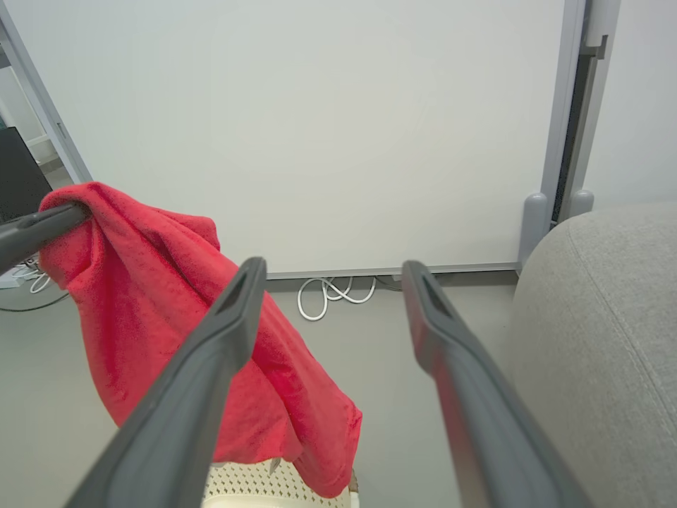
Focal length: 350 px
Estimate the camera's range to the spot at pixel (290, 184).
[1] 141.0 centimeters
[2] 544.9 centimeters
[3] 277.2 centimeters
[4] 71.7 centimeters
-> [4] 71.7 centimeters
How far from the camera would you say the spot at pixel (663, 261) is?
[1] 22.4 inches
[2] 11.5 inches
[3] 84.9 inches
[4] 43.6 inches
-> [2] 11.5 inches
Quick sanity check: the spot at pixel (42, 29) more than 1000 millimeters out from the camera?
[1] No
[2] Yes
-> [1] No
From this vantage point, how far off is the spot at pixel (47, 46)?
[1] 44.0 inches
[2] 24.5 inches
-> [2] 24.5 inches
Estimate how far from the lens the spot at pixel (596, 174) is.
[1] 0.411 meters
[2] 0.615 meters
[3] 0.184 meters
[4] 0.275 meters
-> [2] 0.615 meters
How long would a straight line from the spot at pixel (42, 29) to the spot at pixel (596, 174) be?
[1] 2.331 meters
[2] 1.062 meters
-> [2] 1.062 meters
